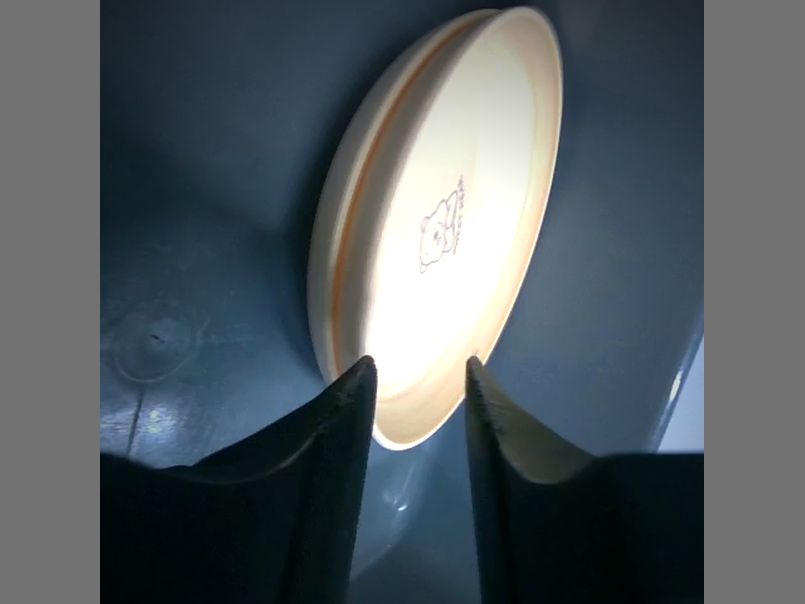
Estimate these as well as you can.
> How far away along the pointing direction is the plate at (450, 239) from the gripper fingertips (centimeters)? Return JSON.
{"result_cm": 10.9}
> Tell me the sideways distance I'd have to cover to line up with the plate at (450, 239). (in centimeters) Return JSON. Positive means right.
{"right_cm": 1.2}
